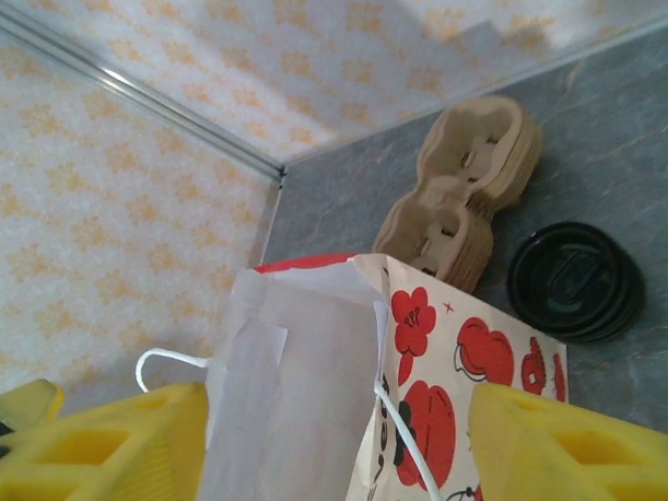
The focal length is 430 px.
depth to the spot at (120, 11) (m) = 0.60
nearer the camera, the spot at (84, 418) or the spot at (388, 327) = spot at (84, 418)
viewer distance to the spot at (548, 2) (m) = 0.44
depth at the spot at (331, 255) (m) = 0.24
lens-to-spot at (278, 160) distance (m) = 0.91
the spot at (210, 392) distance from the spot at (120, 11) (m) = 0.58
the spot at (210, 392) observed depth (m) = 0.27
distance between the spot at (331, 255) and the spot at (84, 418) (m) = 0.17
